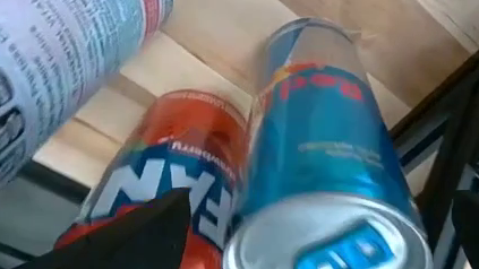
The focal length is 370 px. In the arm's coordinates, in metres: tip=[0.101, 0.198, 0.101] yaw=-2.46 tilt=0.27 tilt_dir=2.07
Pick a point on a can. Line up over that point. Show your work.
Can: at (327, 259)
Going straight down, the gripper lands at: (330, 202)
Offset right in the image ≈ -0.002 m
Offset up in the image ≈ -0.001 m
Image right, in the arm's axes = (cos(yaw), sin(yaw)) = (cos(-2.46), sin(-2.46)) = (-0.777, -0.630)
Image up, in the arm's axes = (-sin(yaw), cos(yaw)) = (0.630, -0.777)
Move = offset right × image right + offset up × image up = -0.002 × (-0.777, -0.630) + (-0.001) × (0.630, -0.777) = (0.001, 0.002) m
Target = tip + move = (0.101, 0.198) + (0.001, 0.002) = (0.102, 0.200) m
Length of the move = √(0.001² + 0.002²) = 0.002 m
Lined up before the move (within 0.02 m)? 0.002 < 0.02, so yes
